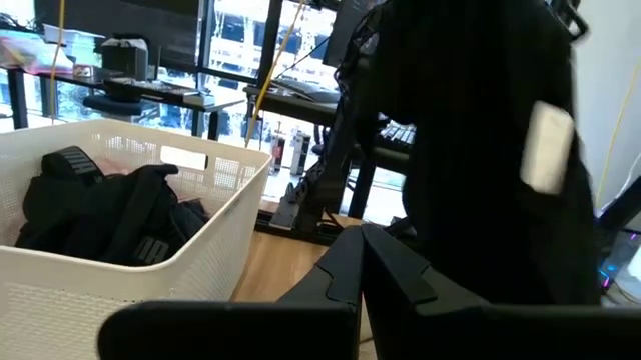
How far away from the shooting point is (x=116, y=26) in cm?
314.0

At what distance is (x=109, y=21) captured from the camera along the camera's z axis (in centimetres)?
312.8

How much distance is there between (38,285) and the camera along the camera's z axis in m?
0.210

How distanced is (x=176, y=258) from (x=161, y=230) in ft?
0.587

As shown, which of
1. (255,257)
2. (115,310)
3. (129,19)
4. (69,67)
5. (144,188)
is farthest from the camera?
(129,19)

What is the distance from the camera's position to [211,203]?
23.13 inches

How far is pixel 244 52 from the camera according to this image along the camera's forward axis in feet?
10.554

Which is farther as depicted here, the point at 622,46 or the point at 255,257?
the point at 622,46

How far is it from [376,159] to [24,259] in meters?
0.921

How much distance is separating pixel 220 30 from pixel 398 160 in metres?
2.864

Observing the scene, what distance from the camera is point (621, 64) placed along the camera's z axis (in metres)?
2.761

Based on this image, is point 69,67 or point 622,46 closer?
point 69,67

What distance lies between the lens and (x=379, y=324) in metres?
0.080

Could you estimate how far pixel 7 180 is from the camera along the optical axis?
1.266 feet

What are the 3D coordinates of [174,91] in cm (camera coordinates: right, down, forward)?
(-91.2, -56.6, 198.2)

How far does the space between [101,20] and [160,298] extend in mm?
3925

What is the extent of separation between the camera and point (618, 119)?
9.427 ft

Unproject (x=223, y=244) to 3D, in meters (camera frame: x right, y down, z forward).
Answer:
(-0.111, 0.069, 0.363)

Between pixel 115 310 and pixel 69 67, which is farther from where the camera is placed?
pixel 69 67

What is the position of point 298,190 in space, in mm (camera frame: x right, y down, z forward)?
(-55, 16, 733)

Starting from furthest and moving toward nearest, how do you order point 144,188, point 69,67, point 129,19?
point 129,19 > point 69,67 > point 144,188

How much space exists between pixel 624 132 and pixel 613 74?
1.762 feet

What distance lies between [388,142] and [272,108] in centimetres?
40.8
